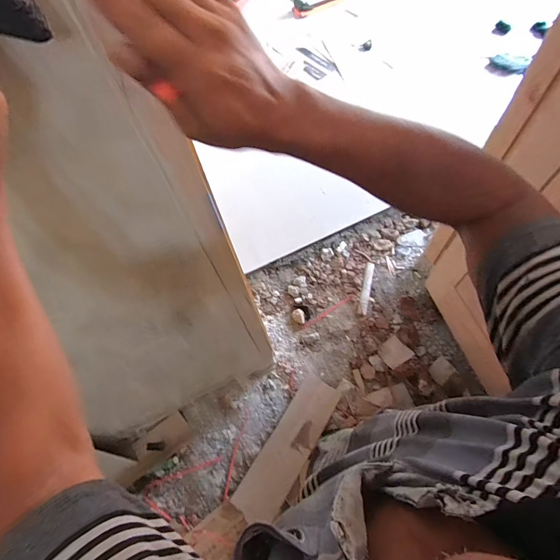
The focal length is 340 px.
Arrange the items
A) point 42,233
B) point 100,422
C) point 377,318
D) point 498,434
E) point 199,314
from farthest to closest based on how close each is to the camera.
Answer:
1. point 377,318
2. point 100,422
3. point 199,314
4. point 42,233
5. point 498,434

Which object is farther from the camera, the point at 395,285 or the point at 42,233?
the point at 395,285

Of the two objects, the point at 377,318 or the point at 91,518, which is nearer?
the point at 91,518

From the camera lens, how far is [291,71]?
2127 mm

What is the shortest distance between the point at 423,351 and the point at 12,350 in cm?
144.6

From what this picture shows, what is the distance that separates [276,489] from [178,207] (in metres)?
1.161

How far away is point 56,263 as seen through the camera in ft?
1.511

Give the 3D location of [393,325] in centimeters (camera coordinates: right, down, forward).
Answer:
(50.0, 20.2, 147.3)

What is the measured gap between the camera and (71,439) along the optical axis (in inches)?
10.59

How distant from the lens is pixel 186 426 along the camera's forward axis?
1.314 meters

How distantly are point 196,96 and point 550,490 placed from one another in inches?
11.94

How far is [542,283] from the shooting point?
0.835 ft

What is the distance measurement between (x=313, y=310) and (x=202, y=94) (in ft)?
4.473

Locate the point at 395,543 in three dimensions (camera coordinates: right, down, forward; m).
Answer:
(0.073, 0.166, 0.211)

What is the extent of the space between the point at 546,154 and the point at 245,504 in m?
1.417

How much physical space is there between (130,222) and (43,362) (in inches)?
10.30

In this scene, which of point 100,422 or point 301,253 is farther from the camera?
point 301,253

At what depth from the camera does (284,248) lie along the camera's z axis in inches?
65.57

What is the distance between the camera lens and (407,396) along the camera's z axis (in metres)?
1.323

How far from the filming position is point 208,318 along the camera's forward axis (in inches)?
32.49

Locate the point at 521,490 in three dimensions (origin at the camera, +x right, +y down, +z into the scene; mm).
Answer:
(138, 120, 190)

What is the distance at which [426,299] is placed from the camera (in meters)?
1.526

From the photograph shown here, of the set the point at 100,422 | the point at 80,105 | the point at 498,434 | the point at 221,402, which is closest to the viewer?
the point at 498,434
